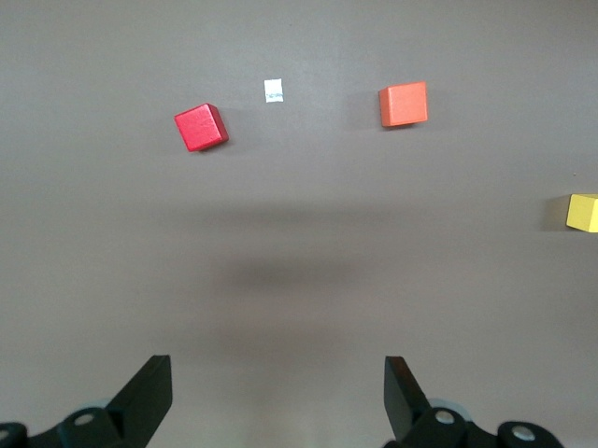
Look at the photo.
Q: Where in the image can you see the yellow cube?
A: 583,212
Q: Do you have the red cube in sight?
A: Yes.
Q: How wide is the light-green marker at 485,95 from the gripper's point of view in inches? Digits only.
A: Not in this picture.
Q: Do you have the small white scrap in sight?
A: Yes.
